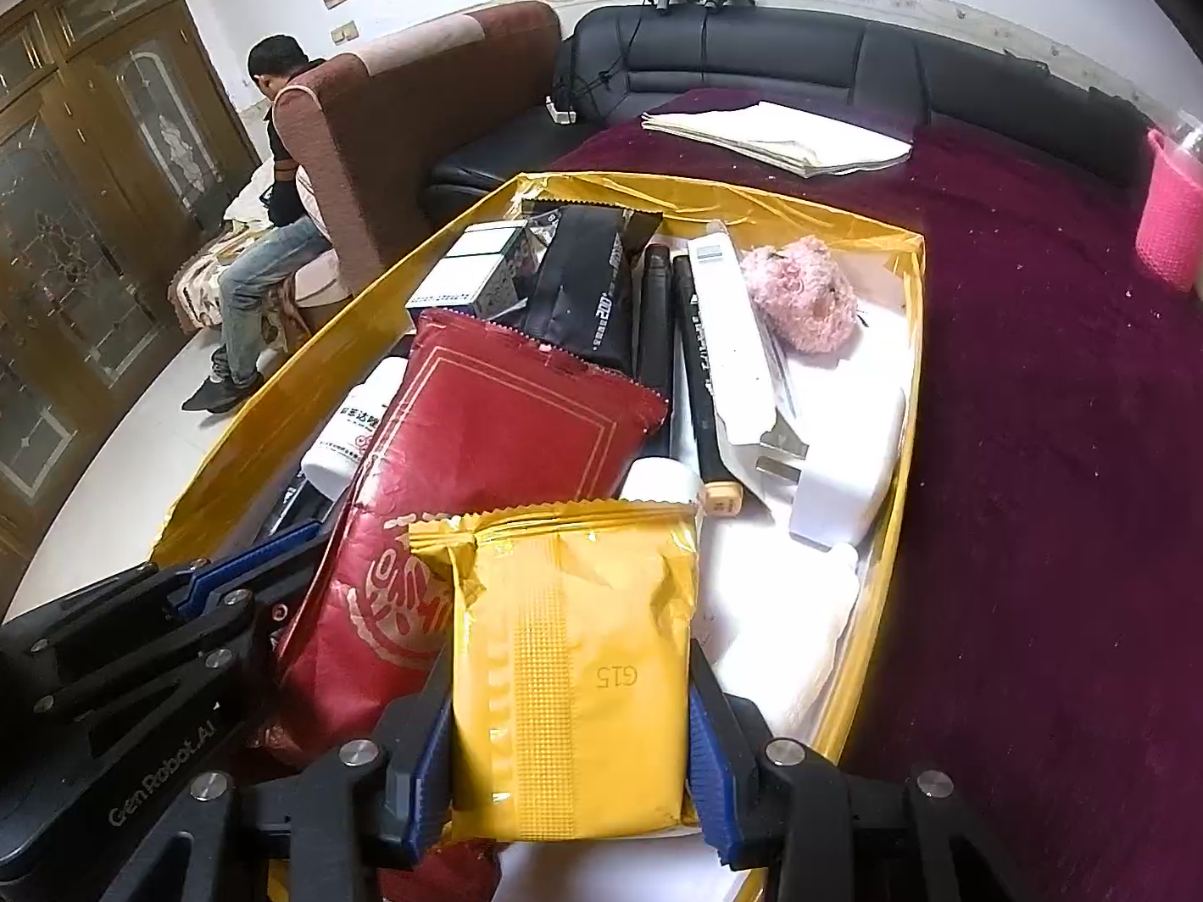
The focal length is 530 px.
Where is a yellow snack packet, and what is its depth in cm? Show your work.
Pixel: (574, 602)
Edge pixels: (454, 678), (686, 663)
Span in the image = sqrt((686 - 454)^2 + (678 - 663)^2) = 232 px
Actual span: about 4.6 cm
Depth = focal length * actual span / span in the image = 530 * 4.6 / 232 = 10.5 cm
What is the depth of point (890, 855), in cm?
6.2
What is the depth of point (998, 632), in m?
0.123
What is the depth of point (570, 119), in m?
1.122
